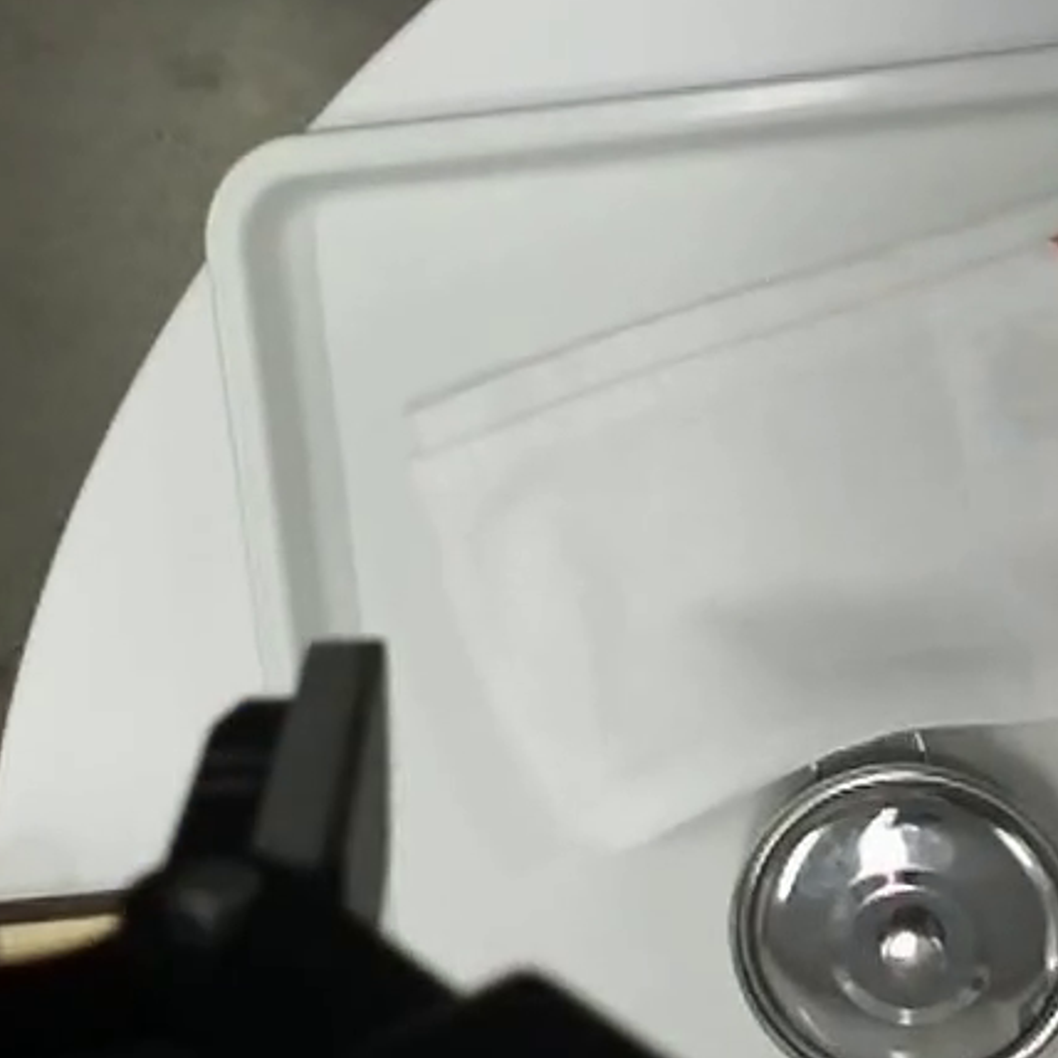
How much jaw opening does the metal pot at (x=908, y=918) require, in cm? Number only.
9.4

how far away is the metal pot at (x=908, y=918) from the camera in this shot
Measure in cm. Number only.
50.6

